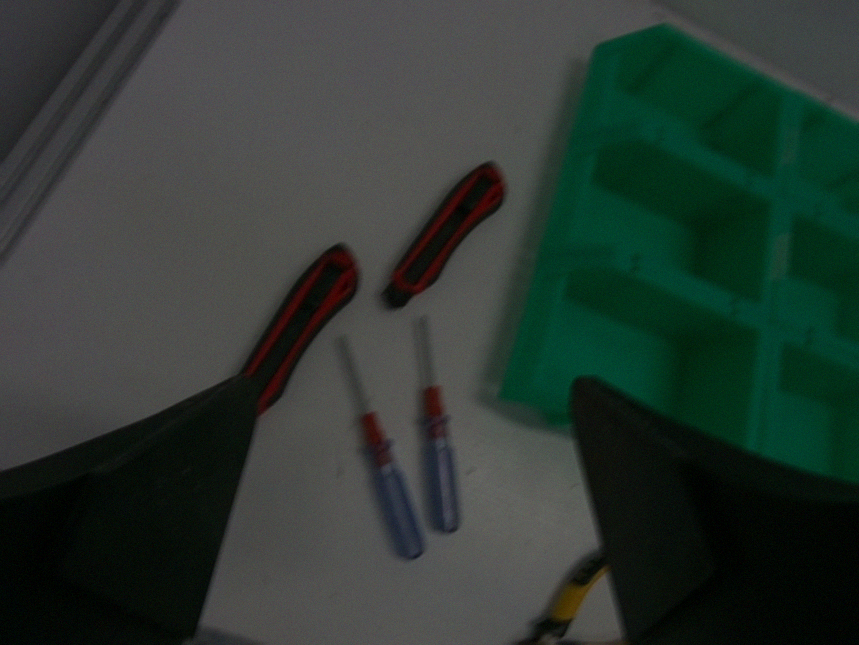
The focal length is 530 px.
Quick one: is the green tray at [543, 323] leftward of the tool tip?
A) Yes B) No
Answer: B
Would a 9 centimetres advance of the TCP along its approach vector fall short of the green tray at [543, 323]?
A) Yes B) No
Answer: A
